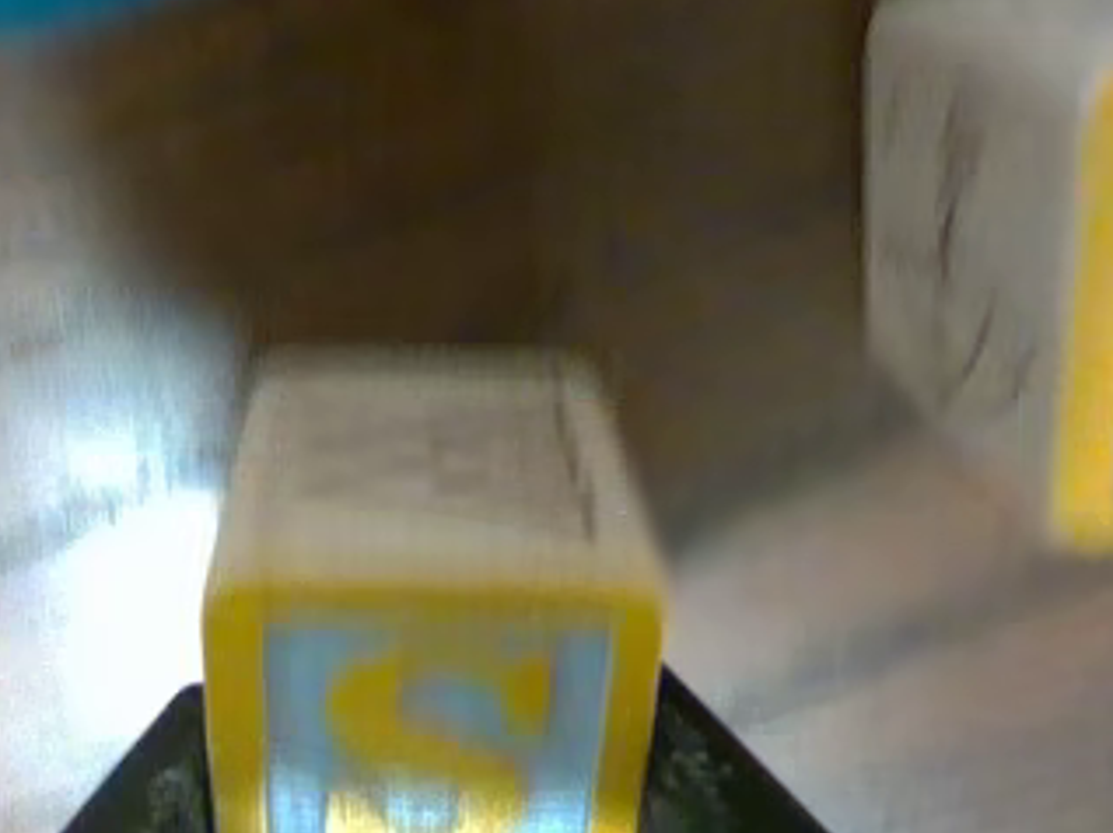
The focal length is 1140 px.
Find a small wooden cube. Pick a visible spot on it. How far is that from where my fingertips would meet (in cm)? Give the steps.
Where the fingertips would meet: at (389, 768), depth ≈ 9.5 cm
Small wooden cube: at (428, 617), depth ≈ 7.4 cm
Ahead = object depth − fingertip depth = 7.4 − 9.5 = -2.1 cm
Right of the fingertips ≈ 0.3 cm
Down from the fingertips ≈ -1.8 cm
Total distance = √(ahead² + right² + down²) = √((-2.1)² + 0.3² + (-1.8)²) = 2.8 cm
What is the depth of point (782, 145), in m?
0.091
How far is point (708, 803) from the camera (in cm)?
6.9
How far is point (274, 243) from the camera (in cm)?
9.4
